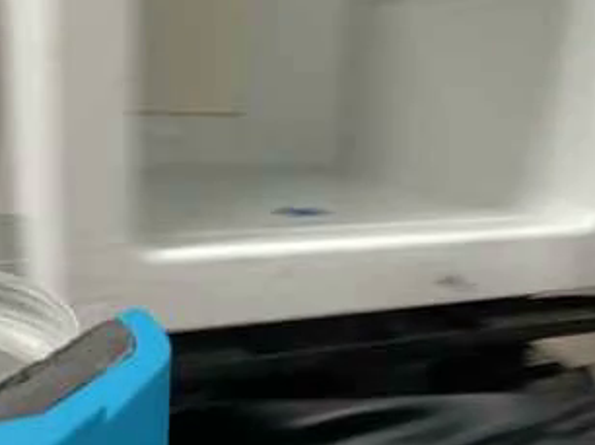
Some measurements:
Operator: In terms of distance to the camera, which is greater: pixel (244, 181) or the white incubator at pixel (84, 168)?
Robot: Pixel (244, 181) is deeper.
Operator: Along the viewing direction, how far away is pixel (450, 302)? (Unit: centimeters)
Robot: About 42.6 cm.
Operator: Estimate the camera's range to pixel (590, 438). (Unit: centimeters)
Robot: Estimated at 40.0 cm.
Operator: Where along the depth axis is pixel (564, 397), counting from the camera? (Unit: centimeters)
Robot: Approximately 43.8 cm.
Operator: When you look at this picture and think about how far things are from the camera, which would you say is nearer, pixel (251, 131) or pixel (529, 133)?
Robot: Pixel (529, 133) is in front.
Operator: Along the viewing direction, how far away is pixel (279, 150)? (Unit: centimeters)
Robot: It's 63.2 cm away.
